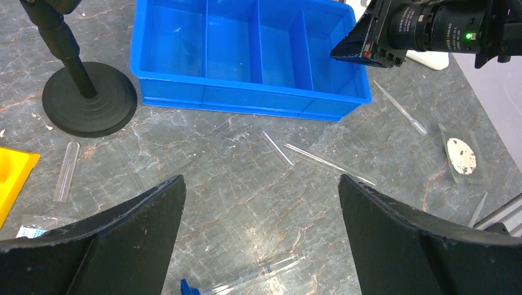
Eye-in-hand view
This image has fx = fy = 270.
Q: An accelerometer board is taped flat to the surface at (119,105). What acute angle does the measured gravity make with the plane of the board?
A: 83 deg
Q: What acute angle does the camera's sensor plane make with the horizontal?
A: 26 deg
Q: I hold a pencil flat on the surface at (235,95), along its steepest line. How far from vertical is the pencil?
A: 8 deg
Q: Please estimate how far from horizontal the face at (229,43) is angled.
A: 1 deg
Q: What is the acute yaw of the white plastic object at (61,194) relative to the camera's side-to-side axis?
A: 89 deg
